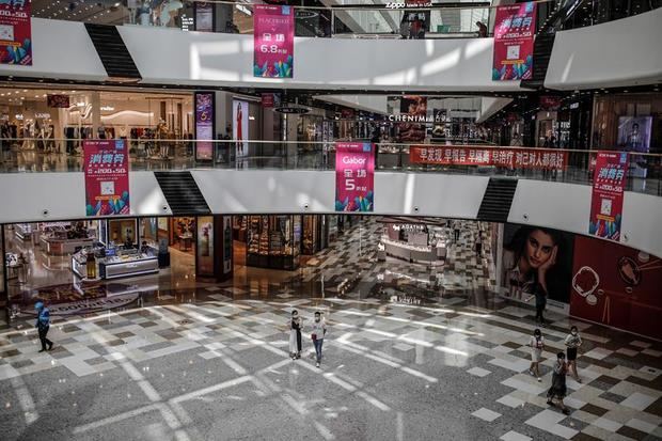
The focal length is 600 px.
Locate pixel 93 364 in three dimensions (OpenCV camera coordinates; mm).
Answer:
(-5965, 3619, 15109)

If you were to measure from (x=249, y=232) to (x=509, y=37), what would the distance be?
46.8ft

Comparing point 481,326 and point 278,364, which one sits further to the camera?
point 481,326

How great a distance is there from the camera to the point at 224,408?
12.8 meters

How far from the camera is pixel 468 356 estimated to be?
16.2 metres

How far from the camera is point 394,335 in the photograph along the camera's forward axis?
58.3 ft

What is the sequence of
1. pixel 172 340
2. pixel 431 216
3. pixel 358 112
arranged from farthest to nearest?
1. pixel 358 112
2. pixel 431 216
3. pixel 172 340

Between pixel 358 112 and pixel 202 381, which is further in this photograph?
pixel 358 112

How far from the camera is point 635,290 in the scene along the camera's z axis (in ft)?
61.1

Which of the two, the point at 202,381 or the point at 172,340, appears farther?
the point at 172,340

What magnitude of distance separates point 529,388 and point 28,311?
51.3 ft

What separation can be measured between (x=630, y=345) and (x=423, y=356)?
650 centimetres

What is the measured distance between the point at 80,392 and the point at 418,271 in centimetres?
1638

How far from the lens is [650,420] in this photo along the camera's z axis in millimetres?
12750

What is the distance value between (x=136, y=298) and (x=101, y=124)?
1255 centimetres

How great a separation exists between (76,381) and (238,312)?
21.8ft

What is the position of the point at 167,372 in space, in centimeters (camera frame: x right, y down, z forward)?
(-401, 371, 1472)

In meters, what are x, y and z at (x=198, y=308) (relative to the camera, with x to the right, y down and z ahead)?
(-4.51, 2.97, 20.42)

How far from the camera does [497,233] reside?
88.6 feet

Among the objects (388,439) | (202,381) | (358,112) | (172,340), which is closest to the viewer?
(388,439)

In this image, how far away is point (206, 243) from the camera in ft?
79.8

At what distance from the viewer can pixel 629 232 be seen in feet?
46.5

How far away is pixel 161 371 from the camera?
14773 millimetres
